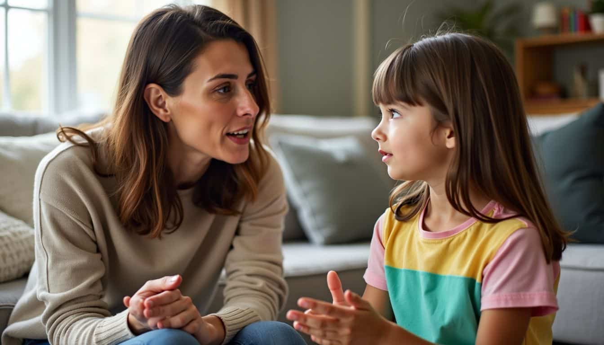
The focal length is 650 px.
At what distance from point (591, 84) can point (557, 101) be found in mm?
334

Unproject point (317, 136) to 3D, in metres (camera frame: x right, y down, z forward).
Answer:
(0.08, -0.17, 3.12)

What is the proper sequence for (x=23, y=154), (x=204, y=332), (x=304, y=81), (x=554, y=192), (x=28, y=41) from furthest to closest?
(x=304, y=81) → (x=28, y=41) → (x=554, y=192) → (x=23, y=154) → (x=204, y=332)

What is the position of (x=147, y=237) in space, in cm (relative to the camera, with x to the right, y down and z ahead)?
(-37, 15, 155)

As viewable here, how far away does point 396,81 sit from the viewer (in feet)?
4.00

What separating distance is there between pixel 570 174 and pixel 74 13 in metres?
2.72

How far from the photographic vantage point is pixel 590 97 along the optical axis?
5.43 metres

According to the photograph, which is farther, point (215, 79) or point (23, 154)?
point (23, 154)

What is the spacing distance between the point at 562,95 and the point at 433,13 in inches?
52.8

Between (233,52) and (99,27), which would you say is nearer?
(233,52)

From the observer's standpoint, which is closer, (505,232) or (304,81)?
(505,232)

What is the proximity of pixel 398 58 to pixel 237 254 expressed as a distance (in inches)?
27.1

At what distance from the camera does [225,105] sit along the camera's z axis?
151 cm

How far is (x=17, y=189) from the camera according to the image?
1.86 m

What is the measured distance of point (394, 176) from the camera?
124 cm

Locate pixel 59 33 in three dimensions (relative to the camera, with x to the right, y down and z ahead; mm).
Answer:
(-1341, -765, 3607)

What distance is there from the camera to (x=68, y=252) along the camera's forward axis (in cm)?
139

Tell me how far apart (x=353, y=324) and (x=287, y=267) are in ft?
3.64

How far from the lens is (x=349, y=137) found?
3.16m

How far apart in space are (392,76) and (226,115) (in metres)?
0.44

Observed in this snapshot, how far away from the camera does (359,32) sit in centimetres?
504

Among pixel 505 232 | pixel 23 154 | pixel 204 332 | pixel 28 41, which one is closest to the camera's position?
pixel 505 232

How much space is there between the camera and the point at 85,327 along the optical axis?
1.34m
